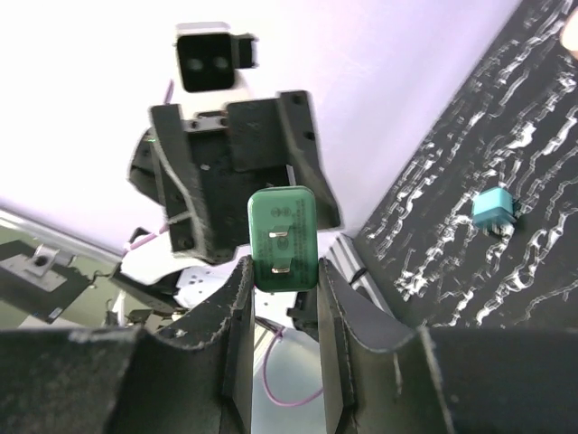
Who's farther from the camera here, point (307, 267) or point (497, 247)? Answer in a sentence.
Given point (307, 267) and point (497, 247), the farther one from the lens is point (497, 247).

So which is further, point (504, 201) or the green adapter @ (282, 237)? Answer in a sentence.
In terms of distance to the camera, between point (504, 201) and the green adapter @ (282, 237) the larger belongs to point (504, 201).

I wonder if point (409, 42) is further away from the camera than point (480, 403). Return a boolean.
true

